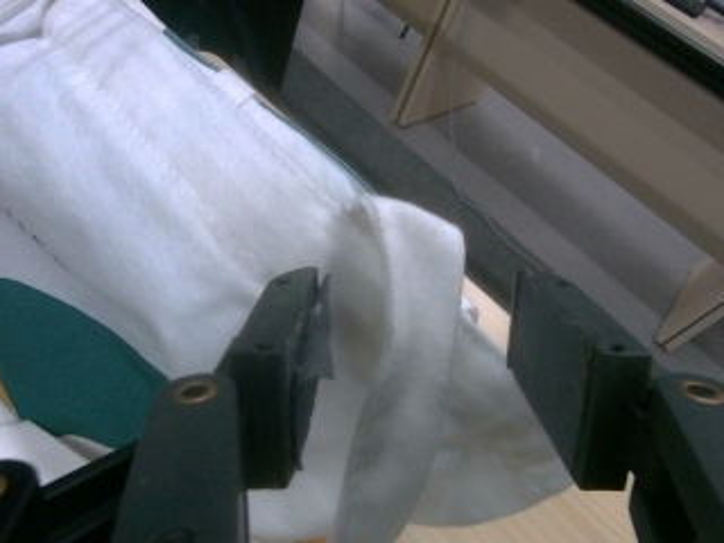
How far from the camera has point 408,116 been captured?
169.2 cm

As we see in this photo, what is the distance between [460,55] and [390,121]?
0.334 meters

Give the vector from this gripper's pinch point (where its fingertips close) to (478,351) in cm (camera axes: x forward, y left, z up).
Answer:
(2.3, -2.2, -1.6)

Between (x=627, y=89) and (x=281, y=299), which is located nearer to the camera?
(x=281, y=299)

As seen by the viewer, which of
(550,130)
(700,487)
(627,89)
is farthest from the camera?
(550,130)

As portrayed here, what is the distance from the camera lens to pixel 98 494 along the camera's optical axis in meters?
0.063

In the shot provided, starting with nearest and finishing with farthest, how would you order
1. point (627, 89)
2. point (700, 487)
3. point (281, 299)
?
point (700, 487), point (281, 299), point (627, 89)

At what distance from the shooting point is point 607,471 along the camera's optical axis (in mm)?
76

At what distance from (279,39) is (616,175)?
100.2cm

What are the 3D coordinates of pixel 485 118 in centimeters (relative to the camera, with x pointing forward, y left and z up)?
(195.7, -49.4, 61.1)

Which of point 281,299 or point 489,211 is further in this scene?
point 489,211

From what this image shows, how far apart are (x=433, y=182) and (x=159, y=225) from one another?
4.858 ft

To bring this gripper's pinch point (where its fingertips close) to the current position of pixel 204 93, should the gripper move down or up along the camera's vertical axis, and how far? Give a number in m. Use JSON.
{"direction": "up", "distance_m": 0.072}

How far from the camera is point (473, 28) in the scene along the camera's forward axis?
1418 mm

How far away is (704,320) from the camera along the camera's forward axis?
1.383 m

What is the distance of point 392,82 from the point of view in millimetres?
1893

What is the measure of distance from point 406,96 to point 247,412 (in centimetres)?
168.1

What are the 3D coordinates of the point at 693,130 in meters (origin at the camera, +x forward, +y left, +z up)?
(1.193, -0.820, 0.350)

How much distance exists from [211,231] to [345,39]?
80.44 inches

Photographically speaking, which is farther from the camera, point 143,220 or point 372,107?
point 372,107

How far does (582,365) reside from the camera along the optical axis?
76 mm

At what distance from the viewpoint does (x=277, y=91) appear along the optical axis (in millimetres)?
1448

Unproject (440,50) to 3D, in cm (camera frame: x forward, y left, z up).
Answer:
(153.1, -24.5, 69.1)

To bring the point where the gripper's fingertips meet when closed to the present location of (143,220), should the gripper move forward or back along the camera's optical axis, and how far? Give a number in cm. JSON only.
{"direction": "forward", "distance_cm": 5.8}

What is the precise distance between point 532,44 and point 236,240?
1.417m

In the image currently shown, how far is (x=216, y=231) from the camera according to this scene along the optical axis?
16.6 centimetres

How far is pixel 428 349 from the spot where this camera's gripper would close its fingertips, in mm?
18
